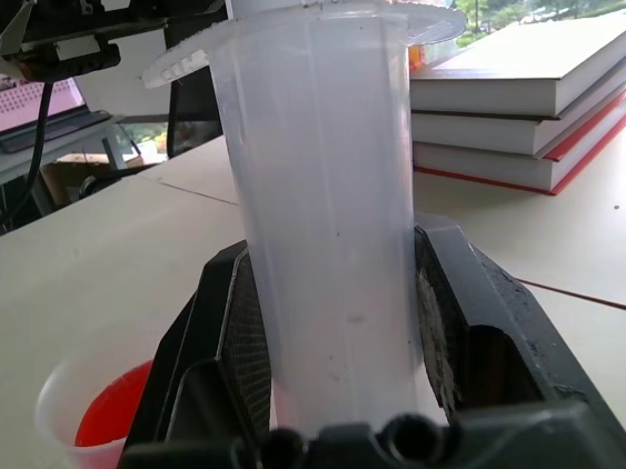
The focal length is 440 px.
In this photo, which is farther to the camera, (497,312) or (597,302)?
(597,302)

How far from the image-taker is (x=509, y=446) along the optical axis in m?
0.05

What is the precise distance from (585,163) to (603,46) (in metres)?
0.10

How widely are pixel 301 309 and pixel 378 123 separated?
0.04m

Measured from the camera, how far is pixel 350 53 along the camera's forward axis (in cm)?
7.0

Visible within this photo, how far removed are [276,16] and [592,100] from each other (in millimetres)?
439

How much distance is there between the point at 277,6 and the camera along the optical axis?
73 millimetres

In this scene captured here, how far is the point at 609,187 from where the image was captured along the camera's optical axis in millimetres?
379

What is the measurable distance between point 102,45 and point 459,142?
13.46 inches

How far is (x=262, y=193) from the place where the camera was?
79 mm

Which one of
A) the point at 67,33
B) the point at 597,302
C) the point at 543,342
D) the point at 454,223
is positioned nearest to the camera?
the point at 543,342

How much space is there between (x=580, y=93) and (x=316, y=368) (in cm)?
40.7

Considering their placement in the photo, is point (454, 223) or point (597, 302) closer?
point (454, 223)

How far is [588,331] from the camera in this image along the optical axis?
24.9cm

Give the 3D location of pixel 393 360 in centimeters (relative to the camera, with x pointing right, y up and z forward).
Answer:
(1.6, -2.5, 8.9)

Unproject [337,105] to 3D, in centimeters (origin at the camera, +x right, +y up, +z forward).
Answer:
(0.4, 2.2, 7.2)

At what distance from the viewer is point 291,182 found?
0.08 metres

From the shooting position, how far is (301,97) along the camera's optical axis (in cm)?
7.1

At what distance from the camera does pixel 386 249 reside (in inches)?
3.18

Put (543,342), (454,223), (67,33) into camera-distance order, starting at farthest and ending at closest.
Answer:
(67,33) > (454,223) > (543,342)

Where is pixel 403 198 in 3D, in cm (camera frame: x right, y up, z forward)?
(1.7, 0.7, 8.2)

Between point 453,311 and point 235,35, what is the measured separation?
0.06 meters

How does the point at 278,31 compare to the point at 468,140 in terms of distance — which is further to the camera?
the point at 468,140
